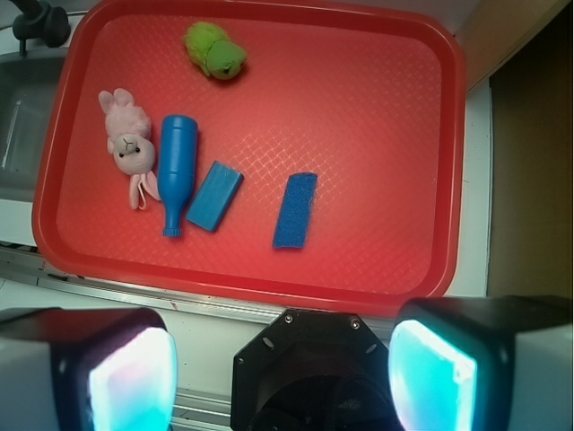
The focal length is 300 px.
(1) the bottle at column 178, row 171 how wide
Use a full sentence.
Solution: The width across the bottle at column 178, row 171 works out to 3 centimeters.
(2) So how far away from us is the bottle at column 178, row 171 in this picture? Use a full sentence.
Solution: Seen from the camera, the bottle at column 178, row 171 lies at a depth of 27 centimeters.
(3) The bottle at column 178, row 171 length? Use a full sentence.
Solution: Lengthwise, the bottle at column 178, row 171 comes in at around 11 centimeters.
